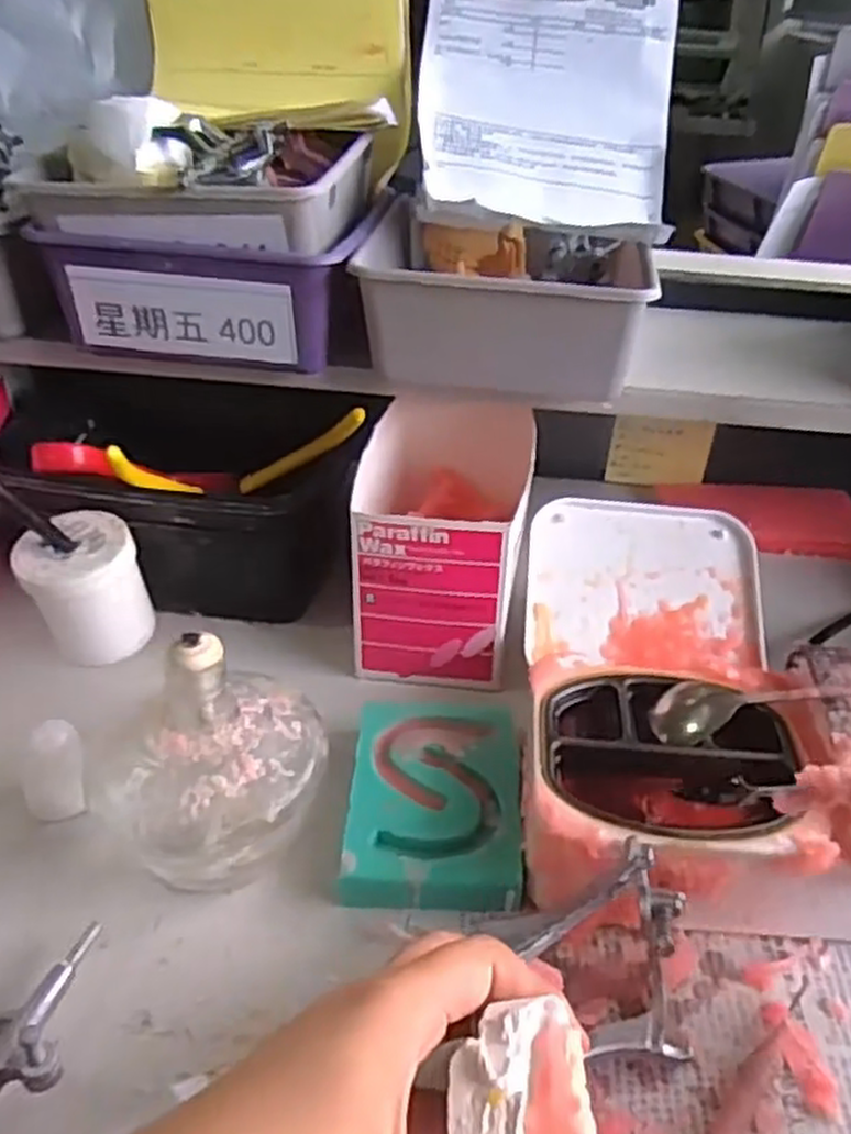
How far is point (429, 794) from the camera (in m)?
0.38
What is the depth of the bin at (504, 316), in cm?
49.2
